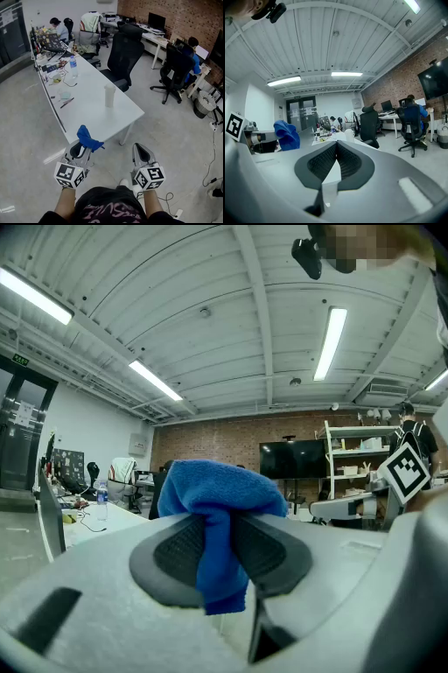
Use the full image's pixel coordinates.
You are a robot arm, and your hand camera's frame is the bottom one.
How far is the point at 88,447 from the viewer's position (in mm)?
2137

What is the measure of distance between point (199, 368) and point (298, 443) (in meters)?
2.306

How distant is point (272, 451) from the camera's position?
2.540 metres

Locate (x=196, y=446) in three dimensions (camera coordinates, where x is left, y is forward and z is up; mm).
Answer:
(726, 3442, 58)

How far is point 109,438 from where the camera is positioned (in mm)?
2647

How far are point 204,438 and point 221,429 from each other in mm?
504

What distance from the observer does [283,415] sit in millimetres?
3008

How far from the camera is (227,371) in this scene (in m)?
2.207

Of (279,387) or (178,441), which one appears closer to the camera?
(279,387)

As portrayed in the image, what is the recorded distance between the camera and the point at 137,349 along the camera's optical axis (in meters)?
1.521

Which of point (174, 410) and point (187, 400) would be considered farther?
point (174, 410)

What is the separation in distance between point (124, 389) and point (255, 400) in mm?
3052

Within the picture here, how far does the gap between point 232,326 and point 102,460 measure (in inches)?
146.98

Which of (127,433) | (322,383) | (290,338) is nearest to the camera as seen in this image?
(290,338)

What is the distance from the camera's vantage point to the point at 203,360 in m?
1.943

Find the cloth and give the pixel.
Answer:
(222, 487)

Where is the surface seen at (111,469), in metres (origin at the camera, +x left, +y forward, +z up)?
(1.691, 1.600, -0.323)

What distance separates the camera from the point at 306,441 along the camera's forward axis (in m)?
2.403
